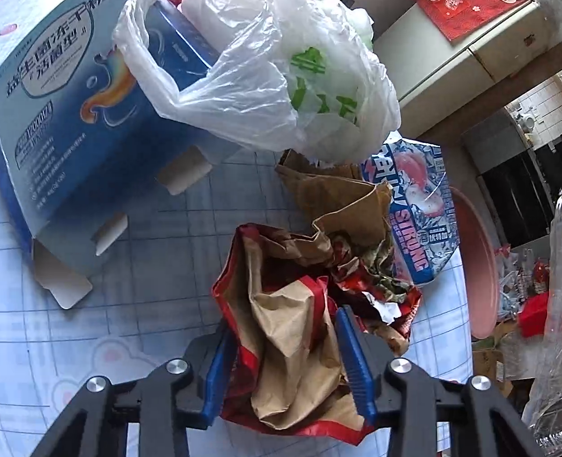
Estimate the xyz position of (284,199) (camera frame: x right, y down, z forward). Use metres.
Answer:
(0.002, -0.019, 0.188)

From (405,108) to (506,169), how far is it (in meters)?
1.984

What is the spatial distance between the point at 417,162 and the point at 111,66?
0.704 ft

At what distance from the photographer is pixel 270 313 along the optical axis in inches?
3.93

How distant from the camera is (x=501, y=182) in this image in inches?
90.69

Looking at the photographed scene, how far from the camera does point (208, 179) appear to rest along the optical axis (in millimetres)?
167

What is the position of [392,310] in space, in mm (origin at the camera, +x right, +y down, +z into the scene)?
(57, 41, 128)

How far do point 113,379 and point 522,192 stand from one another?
3343 mm

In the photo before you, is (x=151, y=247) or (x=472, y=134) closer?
(x=151, y=247)

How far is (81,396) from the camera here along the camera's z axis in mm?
52

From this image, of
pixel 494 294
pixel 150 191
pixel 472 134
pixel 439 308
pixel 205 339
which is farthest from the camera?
pixel 472 134

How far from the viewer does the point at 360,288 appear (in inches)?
4.98

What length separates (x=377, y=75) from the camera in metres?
0.141

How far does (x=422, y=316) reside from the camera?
0.188m

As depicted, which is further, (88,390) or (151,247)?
(151,247)

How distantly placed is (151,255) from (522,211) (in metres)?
3.316

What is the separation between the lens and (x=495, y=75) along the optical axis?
3.378 feet
